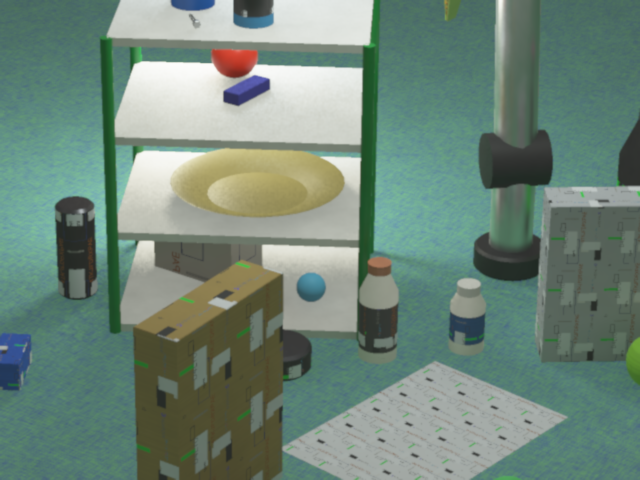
Between the point at column 186, row 346 and the plate at column 257, row 182, the more distant from the lens is the plate at column 257, row 182.
From where the picture was taken, the ball at column 311, row 287 is about 291 centimetres away.
Looking through the camera, the bottle at column 467, row 318 is about 281 centimetres away.
The image puts the box at column 14, row 360 at a depth of 273 centimetres.
The point at column 418, row 382 sits 277 centimetres from the camera.
The estimated distance from the ball at column 311, row 287 to the bottle at column 467, row 318 is 23 centimetres.
From the viewpoint of this photo, the point at column 22, row 464 is 258 centimetres away.
